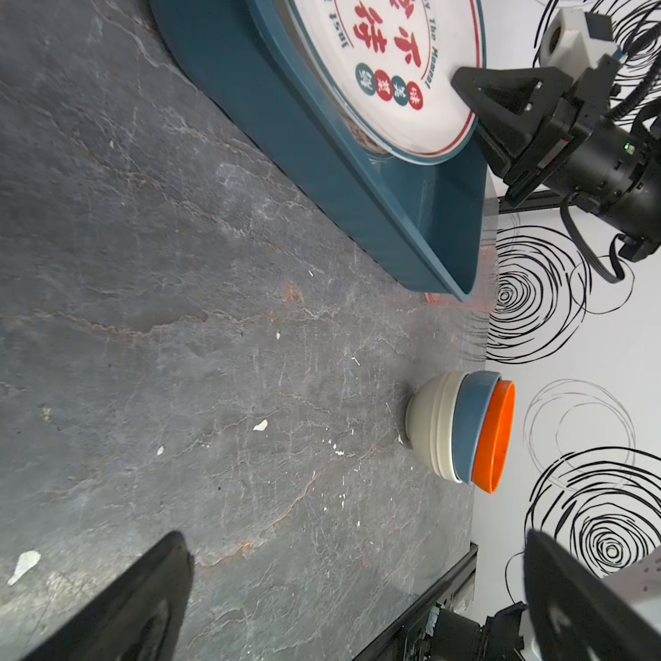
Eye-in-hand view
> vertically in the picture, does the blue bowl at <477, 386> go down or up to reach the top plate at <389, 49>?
up
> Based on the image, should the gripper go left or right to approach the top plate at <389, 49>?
right
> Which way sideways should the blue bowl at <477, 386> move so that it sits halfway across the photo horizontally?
left
